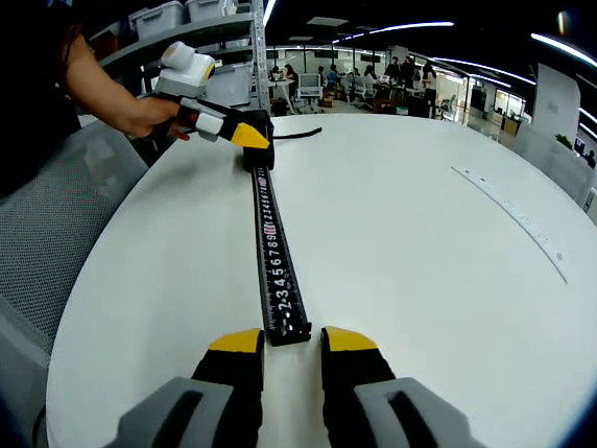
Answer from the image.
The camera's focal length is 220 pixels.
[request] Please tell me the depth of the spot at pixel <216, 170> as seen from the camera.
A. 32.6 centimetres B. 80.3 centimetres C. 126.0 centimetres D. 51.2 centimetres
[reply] A
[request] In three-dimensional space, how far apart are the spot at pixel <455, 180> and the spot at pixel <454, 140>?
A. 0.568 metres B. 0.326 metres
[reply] B
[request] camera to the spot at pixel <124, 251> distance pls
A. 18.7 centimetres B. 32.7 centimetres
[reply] A
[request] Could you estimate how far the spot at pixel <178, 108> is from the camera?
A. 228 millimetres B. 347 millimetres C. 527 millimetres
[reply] A
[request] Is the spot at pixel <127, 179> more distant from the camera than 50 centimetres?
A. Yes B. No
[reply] B
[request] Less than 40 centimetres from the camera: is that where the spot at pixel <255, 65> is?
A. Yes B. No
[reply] B
